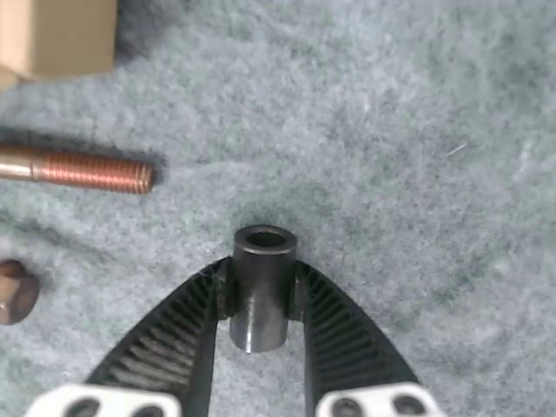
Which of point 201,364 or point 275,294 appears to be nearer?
point 201,364

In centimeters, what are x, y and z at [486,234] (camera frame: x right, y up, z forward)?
(6.2, -0.8, 12.3)

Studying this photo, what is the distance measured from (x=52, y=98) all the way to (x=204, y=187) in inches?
1.89

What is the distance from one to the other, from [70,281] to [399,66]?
11.9cm

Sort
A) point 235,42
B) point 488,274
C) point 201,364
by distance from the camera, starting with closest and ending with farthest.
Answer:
point 201,364 → point 235,42 → point 488,274

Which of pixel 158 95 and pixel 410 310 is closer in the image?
pixel 158 95

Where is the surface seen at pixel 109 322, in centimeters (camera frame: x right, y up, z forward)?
(-5.8, -3.8, 13.0)

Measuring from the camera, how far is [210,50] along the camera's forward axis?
0.106 m

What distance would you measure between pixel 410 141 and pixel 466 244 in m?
0.038

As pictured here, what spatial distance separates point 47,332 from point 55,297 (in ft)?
0.045

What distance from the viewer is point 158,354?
85mm

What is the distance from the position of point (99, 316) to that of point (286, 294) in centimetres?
6.4

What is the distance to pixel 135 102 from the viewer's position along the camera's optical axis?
0.110m

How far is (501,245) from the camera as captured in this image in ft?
0.407

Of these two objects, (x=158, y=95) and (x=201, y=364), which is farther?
(x=158, y=95)

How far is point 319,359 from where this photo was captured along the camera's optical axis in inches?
3.48

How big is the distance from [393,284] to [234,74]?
0.081m

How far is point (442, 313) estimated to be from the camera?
130 mm

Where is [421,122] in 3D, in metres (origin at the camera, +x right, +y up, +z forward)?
(0.039, 0.025, 0.113)

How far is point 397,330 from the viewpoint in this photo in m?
0.132

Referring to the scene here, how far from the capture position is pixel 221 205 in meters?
0.120

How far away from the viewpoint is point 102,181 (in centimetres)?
10.9

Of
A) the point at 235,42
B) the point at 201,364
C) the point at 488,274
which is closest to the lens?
the point at 201,364
